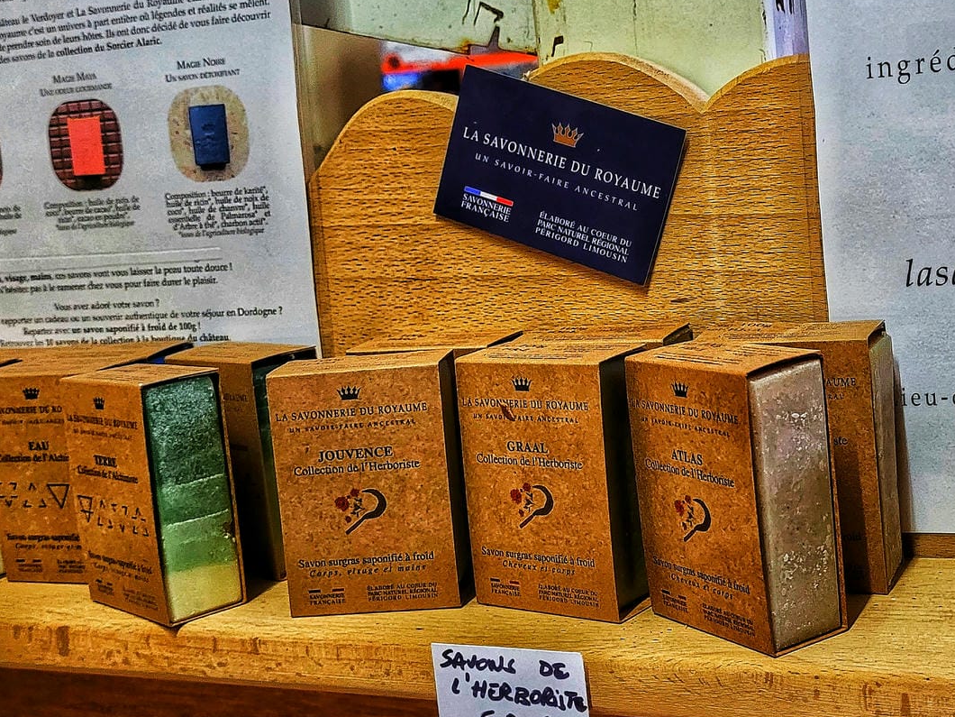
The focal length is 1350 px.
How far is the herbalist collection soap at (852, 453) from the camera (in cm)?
43.2
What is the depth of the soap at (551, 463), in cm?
43.2
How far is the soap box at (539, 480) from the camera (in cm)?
43.2
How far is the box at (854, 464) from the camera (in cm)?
43.2
